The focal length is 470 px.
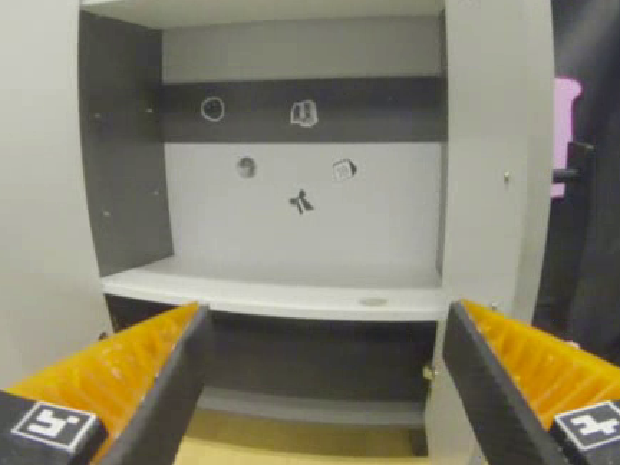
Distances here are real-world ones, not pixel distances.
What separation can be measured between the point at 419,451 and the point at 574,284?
692 millimetres

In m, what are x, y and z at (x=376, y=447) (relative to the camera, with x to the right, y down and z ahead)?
(0.109, 0.408, 0.707)

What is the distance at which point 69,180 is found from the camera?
557 millimetres

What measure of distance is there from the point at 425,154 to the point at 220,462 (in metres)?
0.671

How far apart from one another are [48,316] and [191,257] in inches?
14.10

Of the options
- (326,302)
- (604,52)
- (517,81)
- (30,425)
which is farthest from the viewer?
(604,52)

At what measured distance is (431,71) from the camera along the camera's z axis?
689 mm

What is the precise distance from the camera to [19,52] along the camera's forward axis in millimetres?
421

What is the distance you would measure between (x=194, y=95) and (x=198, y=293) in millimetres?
386

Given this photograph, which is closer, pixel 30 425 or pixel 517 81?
pixel 30 425

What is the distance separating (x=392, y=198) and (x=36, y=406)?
0.728m

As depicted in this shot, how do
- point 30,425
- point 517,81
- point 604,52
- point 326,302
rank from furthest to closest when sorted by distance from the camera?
point 604,52, point 326,302, point 517,81, point 30,425

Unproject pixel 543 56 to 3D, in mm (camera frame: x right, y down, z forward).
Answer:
(119, -97, 203)

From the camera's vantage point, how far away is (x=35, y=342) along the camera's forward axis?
51.1cm

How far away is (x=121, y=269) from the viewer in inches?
28.04

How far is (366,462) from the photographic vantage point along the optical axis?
26.40 inches

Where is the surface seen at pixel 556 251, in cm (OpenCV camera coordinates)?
(61.6, 7.2, 107.8)

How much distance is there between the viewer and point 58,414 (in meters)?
0.079

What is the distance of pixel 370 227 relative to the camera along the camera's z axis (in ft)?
2.609

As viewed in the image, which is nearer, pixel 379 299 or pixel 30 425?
pixel 30 425

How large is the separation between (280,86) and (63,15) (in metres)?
0.375

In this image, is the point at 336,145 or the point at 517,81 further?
the point at 336,145

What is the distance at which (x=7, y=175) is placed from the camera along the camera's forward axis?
44.7 cm
